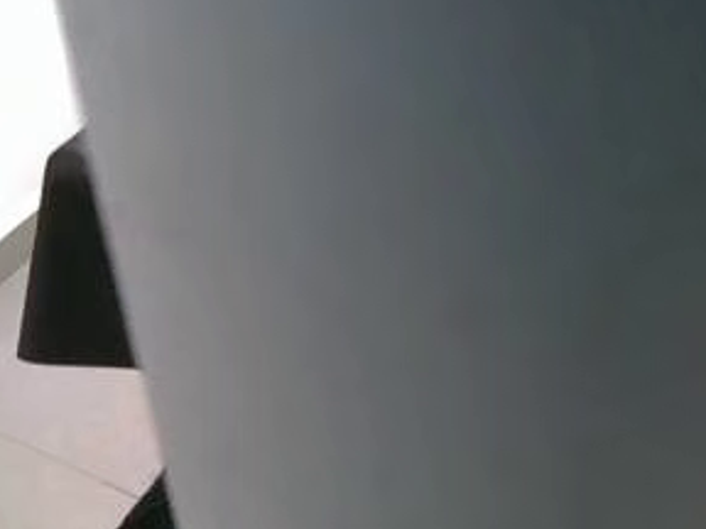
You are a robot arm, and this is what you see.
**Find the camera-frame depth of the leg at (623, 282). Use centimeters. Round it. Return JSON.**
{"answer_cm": 4}

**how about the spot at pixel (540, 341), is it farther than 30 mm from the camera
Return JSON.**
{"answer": true}

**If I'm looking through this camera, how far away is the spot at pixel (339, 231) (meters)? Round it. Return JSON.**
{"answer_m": 0.05}

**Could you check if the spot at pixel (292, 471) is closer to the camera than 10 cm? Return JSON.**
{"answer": true}

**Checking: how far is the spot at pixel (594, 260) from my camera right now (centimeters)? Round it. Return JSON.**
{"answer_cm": 4}

